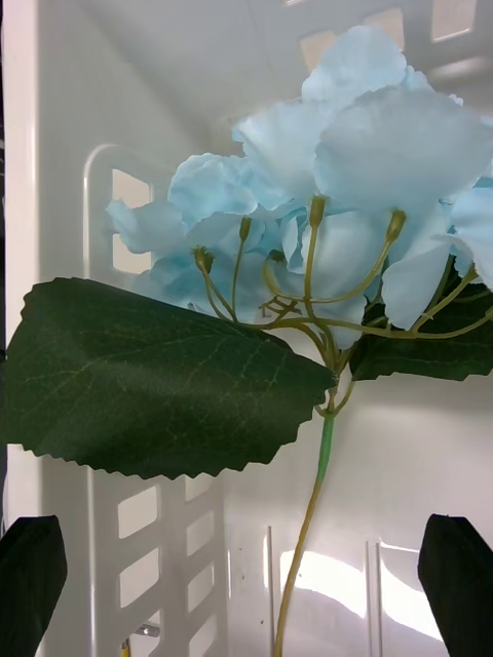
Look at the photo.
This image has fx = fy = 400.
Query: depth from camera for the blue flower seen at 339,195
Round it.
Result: approx. 4 inches
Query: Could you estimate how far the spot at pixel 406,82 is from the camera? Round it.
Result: approx. 4 inches
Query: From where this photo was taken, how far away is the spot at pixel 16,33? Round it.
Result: approx. 5 inches
